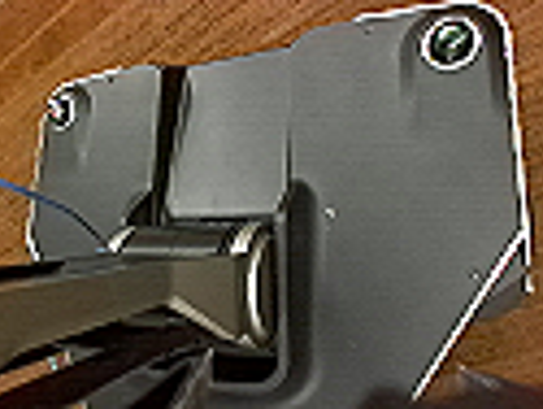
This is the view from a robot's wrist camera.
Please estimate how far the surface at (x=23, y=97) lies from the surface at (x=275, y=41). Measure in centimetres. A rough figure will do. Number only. 70
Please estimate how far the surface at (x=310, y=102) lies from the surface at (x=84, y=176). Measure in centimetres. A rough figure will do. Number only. 35
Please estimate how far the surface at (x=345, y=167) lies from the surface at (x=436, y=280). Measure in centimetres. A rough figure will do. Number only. 14
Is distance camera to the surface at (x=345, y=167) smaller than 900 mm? yes
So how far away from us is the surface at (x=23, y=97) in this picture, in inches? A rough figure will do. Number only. 40
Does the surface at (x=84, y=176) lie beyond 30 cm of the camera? yes
